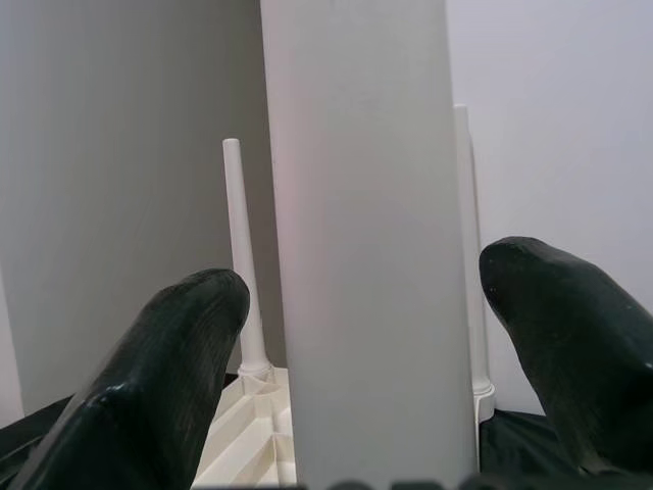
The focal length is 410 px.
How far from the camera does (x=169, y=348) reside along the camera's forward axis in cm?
6.4

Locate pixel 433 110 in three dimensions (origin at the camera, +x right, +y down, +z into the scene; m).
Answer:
(0.022, -0.027, 0.086)

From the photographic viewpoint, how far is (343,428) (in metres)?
0.086

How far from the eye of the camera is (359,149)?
0.084 metres

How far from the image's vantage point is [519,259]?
0.083 m

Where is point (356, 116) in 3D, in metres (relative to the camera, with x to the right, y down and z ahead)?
(0.006, -0.025, 0.084)

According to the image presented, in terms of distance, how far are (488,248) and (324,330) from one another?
1.52 inches

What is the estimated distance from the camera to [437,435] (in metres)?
0.086

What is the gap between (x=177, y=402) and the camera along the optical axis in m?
0.064

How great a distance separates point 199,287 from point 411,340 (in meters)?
0.045

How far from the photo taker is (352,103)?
0.084m

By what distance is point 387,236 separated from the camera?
0.276 ft

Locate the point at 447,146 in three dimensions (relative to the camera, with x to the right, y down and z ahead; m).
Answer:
(0.026, -0.020, 0.089)

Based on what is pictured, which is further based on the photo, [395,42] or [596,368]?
[395,42]

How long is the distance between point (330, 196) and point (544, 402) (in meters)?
0.055

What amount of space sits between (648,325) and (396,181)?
4.7 centimetres

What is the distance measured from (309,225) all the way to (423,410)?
46 mm

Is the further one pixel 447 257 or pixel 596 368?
pixel 447 257

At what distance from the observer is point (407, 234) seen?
85 millimetres
